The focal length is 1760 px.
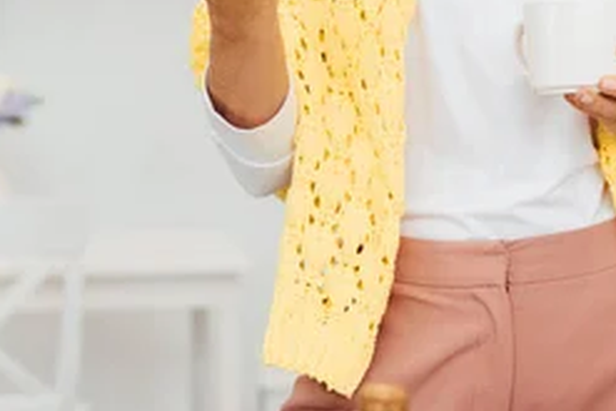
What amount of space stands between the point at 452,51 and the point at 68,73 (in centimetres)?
242

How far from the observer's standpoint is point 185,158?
3899mm

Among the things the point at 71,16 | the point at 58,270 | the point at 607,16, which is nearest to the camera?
the point at 607,16

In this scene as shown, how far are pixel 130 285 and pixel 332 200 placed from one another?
1.87m

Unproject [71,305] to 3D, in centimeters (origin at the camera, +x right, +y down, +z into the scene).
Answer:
(-41, 17, 309)

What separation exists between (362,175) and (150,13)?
244 centimetres

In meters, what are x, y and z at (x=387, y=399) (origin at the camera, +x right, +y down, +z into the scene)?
(0.04, 0.09, 0.82)

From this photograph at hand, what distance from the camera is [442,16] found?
60.0 inches

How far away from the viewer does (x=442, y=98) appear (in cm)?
152

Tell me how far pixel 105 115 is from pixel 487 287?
2493 mm

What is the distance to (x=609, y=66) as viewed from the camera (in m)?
1.35

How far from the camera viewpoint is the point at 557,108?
1520 millimetres

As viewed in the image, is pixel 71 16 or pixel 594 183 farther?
pixel 71 16

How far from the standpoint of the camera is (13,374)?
3.08m

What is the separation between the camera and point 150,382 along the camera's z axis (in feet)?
12.9

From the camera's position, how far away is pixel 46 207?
118 inches

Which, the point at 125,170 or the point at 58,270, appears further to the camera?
the point at 125,170

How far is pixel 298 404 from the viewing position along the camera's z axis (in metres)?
1.51

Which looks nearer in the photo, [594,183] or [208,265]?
[594,183]

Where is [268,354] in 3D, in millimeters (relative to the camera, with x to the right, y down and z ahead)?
(-33, 125, 1468)

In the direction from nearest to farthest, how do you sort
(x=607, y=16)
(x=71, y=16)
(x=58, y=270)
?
(x=607, y=16) < (x=58, y=270) < (x=71, y=16)

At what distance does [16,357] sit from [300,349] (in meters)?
2.54

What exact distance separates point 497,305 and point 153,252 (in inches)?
80.5
